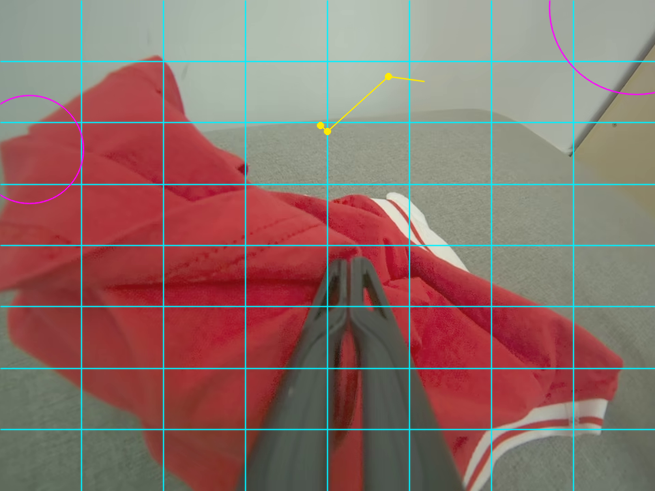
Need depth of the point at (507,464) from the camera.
16.7 centimetres.

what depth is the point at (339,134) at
38.7 centimetres.

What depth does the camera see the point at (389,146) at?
39.2 centimetres.

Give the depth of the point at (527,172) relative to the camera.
43.7 centimetres.

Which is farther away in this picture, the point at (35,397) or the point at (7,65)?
The point at (7,65).

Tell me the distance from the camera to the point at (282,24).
43.3 centimetres.

